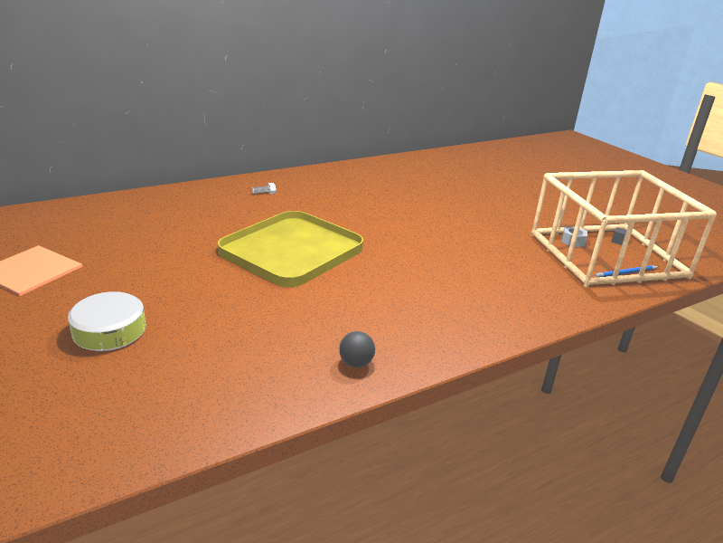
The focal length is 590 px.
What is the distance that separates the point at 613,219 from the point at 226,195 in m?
0.677

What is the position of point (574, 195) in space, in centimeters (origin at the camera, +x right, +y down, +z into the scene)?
(32.9, -11.7, 91.8)

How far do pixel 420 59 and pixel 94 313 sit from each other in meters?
0.916

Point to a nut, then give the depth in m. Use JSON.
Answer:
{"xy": [568, 233], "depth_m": 1.020}

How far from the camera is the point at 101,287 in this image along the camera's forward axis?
82.4 centimetres

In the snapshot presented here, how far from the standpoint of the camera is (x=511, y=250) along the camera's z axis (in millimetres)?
998

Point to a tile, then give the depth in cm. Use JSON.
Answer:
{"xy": [33, 270], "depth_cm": 84.4}

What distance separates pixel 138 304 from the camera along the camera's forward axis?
73.2 cm

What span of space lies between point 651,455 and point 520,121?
0.933 metres

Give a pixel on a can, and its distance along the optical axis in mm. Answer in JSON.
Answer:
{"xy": [107, 321], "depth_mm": 697}

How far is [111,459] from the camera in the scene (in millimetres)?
566

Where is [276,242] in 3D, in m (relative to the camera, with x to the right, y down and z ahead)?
(-0.139, -0.048, 0.966)

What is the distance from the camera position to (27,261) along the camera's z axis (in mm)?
862

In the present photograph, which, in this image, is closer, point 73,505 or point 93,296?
point 73,505

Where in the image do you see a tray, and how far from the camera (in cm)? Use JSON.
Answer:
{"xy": [290, 247], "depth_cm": 95.3}

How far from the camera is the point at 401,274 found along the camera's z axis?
905mm

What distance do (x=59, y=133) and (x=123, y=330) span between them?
502 mm

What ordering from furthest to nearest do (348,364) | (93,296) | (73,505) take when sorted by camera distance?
(93,296) > (348,364) > (73,505)

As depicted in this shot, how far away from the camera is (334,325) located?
30.67 inches

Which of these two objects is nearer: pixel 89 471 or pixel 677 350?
pixel 89 471

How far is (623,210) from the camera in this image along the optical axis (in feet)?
3.870
